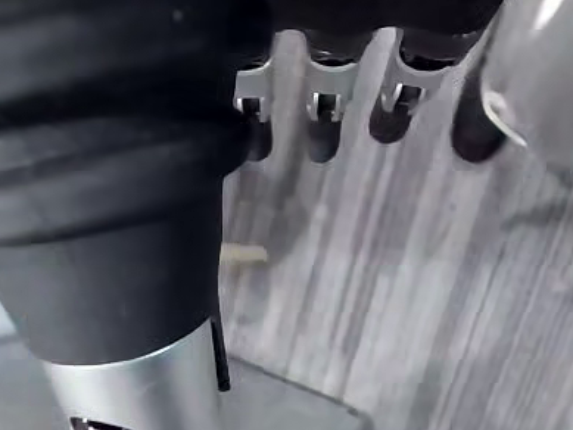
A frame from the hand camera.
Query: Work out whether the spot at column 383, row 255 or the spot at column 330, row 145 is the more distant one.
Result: spot at column 383, row 255
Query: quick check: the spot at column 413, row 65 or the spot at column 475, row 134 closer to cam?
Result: spot at column 413, row 65
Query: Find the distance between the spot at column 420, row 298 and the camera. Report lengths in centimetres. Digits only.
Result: 62.9
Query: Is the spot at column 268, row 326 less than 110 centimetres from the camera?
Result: Yes
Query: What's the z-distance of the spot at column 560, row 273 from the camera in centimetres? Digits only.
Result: 56.5
